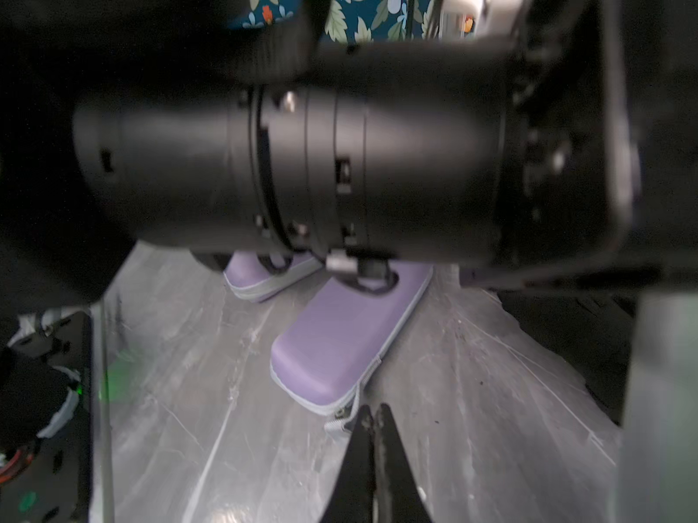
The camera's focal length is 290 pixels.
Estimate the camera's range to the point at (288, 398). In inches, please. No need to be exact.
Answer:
11 inches
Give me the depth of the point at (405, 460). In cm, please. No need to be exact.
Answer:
7 centimeters
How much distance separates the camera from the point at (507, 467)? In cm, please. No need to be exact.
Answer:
21 centimeters
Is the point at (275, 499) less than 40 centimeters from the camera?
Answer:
Yes
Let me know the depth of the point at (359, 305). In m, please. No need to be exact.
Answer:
0.26 meters
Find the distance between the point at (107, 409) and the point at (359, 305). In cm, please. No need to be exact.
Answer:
25 centimeters
